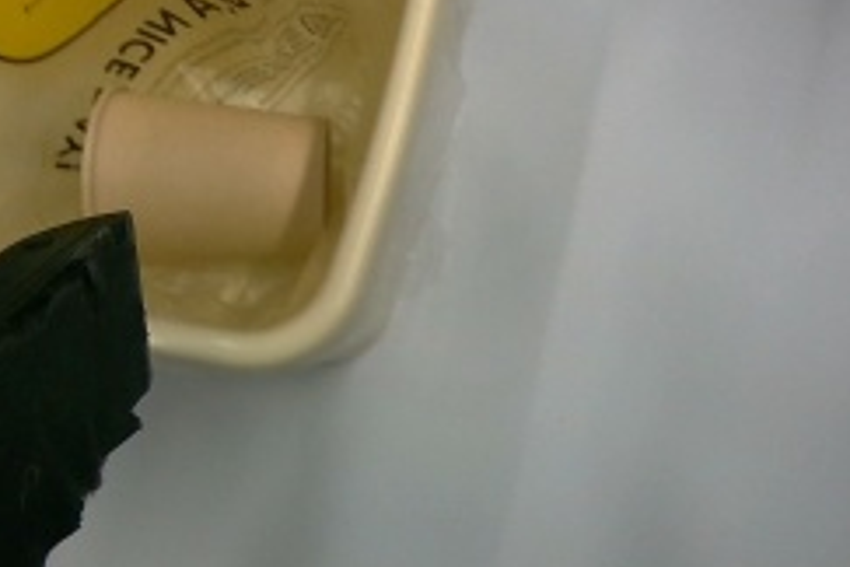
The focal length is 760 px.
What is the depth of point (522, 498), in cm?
30.5
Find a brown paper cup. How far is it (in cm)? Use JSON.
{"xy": [204, 166], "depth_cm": 26.8}
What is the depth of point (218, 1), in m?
0.293
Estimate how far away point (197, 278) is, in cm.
29.5
